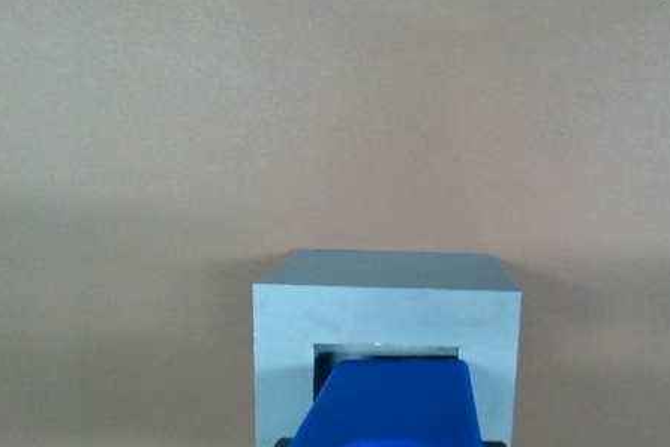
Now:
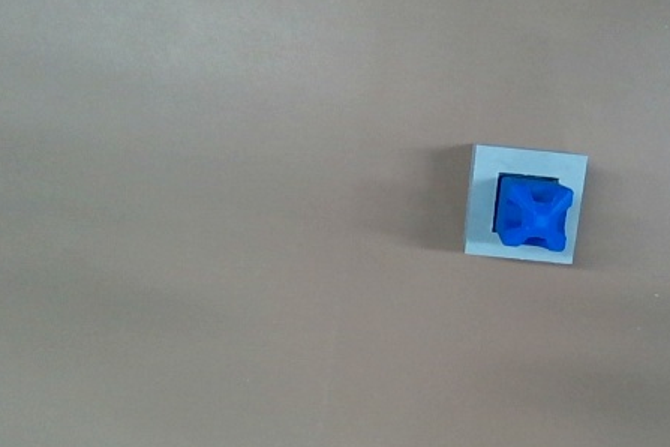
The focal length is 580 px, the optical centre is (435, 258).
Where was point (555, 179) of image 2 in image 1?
[450, 352]
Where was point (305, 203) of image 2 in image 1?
out of view
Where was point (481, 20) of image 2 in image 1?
[288, 0]
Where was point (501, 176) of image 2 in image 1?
[321, 356]
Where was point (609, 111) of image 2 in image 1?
[564, 170]
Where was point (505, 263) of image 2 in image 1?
out of view
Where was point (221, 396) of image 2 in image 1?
out of view
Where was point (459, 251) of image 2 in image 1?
out of view
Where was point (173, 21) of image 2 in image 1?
out of view
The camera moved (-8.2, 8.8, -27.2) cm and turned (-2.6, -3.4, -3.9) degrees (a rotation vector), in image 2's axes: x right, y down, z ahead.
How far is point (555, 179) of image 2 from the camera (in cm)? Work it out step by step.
In image 1: (450, 352)
Lens distortion: small
With the camera's turn undone = (450, 352) rotated by (2.6, 3.4, 3.9) degrees = (479, 327)
Shift in y = 327 − 179 = 148 px
Pixels from centre = 327 − 258 = 69 px
Depth = (focal length × move down − pixels from centre × move ahead) ÷ shift = (580 × 8.8 − 69 × (-27.2)) ÷ 148 = (5104 − (-1876.8)) ÷ 148 = 6980.8 ÷ 148 = 47.2 cm
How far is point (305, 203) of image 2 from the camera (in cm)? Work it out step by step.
In image 1: out of view, so can't triangulate
Depth ≈ 55.7 cm
